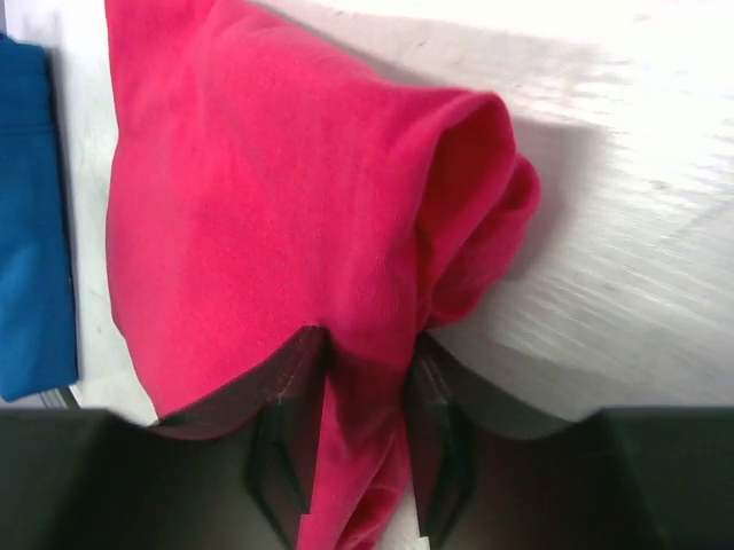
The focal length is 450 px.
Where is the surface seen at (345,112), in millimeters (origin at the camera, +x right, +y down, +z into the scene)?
(-5, -40, 113)

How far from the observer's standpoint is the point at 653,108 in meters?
0.10

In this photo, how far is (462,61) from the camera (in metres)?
0.12

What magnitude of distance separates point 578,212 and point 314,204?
0.07 meters

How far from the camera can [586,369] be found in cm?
11.2

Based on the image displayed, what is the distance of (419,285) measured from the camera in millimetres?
107

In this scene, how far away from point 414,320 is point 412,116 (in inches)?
1.86

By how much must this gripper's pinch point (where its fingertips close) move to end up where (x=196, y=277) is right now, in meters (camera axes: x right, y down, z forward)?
(-0.067, -0.017, 0.039)

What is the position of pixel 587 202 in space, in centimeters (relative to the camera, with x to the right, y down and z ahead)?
(5.3, -1.7, 10.6)

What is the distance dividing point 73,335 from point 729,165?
0.52m

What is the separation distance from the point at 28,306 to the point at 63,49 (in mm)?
229

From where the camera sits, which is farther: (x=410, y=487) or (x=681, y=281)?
(x=410, y=487)

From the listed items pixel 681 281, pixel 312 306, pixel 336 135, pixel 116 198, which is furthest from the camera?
pixel 116 198

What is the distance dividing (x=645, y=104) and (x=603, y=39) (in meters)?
0.02

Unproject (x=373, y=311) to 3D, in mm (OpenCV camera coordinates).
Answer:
(2, 9, 108)

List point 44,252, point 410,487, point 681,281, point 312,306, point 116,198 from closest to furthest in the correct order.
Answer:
point 681,281, point 312,306, point 410,487, point 116,198, point 44,252

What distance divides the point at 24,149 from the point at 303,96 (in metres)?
0.36

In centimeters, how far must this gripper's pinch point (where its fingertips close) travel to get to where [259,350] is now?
3.7

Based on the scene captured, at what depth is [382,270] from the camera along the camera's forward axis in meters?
0.10

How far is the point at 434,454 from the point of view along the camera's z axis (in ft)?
0.26

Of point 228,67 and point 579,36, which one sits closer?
point 579,36

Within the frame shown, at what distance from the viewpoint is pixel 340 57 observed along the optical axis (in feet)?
0.41

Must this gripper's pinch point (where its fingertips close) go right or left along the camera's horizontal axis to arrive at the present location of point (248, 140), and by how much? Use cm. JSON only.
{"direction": "left", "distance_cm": 3.5}

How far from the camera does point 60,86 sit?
37.4 cm

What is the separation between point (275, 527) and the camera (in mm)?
70

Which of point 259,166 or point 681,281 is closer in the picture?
point 681,281

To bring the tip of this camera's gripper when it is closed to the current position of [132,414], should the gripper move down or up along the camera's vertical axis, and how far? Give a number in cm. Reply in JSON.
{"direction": "down", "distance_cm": 9.5}
